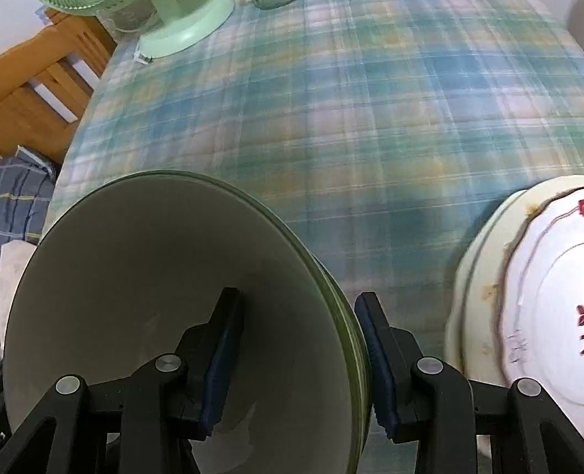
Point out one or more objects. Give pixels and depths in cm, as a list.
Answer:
- green bowl (168,287): 12.2 cm
- cream plate (477,277): 17.8 cm

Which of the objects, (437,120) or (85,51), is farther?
(85,51)

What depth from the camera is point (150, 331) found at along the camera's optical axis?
0.13 meters

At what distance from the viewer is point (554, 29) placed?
0.27 m

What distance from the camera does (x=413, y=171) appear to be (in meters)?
0.26

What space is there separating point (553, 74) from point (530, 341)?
28.9 cm

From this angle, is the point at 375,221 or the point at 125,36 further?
the point at 125,36

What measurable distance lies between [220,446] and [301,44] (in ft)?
1.28

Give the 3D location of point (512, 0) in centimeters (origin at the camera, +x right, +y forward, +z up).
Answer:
(30.5, 30.8, 32.0)

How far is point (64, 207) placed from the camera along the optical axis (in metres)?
0.35

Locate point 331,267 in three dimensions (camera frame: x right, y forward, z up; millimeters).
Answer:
(28, 247, -23)

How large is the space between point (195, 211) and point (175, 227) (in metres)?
0.01

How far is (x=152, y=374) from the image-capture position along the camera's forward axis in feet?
0.24

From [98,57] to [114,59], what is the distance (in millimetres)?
132

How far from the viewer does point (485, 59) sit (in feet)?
0.92

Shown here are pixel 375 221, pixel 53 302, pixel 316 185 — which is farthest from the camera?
pixel 316 185

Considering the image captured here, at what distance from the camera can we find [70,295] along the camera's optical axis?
109 mm

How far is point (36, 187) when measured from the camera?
75.4 cm
